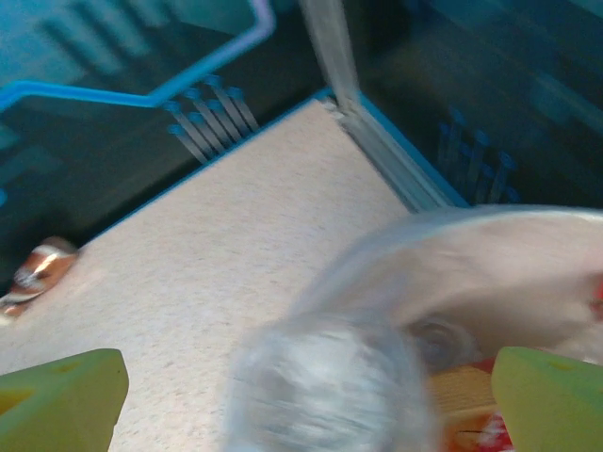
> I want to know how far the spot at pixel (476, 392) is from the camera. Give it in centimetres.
That's 19.9 centimetres.
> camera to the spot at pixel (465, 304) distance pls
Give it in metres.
Its depth is about 0.244 metres.
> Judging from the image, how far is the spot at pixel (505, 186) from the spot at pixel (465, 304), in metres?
Roughly 0.198 metres.
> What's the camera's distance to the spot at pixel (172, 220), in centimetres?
Its depth is about 62.2 centimetres.
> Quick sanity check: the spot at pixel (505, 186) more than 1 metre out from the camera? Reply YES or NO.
NO
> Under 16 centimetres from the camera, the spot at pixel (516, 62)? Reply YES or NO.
NO
